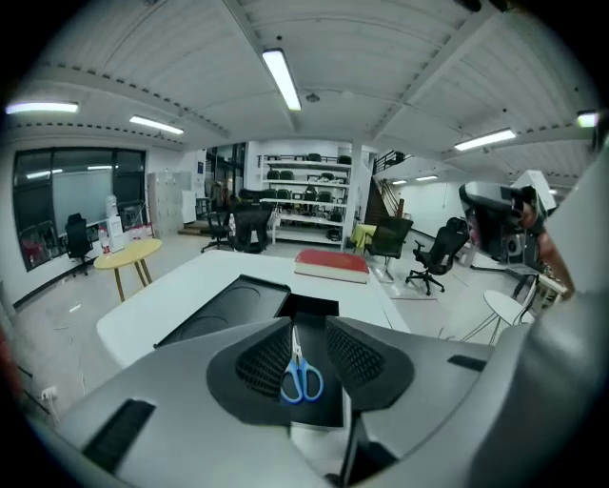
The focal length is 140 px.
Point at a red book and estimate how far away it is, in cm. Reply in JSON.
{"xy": [332, 264], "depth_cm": 52.5}
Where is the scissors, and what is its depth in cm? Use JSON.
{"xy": [300, 376], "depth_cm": 19.8}
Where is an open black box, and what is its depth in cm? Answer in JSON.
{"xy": [315, 311], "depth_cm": 33.8}
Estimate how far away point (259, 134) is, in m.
3.102
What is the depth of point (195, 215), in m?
4.228
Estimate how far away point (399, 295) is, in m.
1.739
